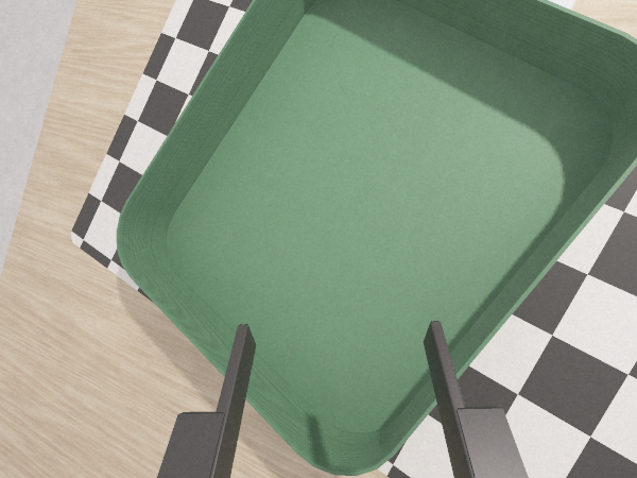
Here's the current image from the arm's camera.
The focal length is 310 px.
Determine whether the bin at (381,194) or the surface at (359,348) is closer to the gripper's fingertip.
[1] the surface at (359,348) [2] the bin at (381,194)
[1] the surface at (359,348)
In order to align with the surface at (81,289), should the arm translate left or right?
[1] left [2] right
[1] left
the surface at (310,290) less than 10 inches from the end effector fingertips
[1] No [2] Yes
[2] Yes
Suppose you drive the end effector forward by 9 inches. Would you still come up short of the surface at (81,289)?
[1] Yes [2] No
[2] No
